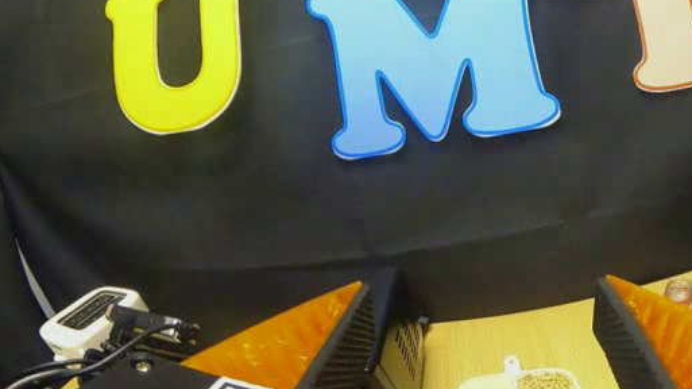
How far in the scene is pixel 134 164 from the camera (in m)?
0.733

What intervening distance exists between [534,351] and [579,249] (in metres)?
0.206

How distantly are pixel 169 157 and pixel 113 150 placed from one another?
13.4 centimetres

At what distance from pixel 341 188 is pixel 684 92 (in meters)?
0.577

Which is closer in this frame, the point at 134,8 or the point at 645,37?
the point at 645,37

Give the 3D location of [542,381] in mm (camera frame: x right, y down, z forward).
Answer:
(226, 289, 476)

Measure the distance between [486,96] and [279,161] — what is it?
13.23 inches

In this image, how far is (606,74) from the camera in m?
0.534

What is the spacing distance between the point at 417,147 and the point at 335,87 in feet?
0.524

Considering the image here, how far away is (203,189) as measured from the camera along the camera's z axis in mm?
722

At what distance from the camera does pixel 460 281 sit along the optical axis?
0.680 m

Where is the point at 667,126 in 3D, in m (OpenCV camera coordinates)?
(0.495, -0.103, 0.532)

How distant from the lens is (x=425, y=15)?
0.569 metres

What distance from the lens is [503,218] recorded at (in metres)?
0.633

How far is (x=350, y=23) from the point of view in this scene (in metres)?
0.593

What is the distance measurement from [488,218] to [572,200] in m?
0.135

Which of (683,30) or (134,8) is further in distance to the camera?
(134,8)

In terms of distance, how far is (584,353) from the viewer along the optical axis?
0.516 m

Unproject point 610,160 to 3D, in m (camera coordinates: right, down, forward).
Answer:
(0.399, -0.048, 0.570)

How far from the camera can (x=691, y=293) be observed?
0.313 meters
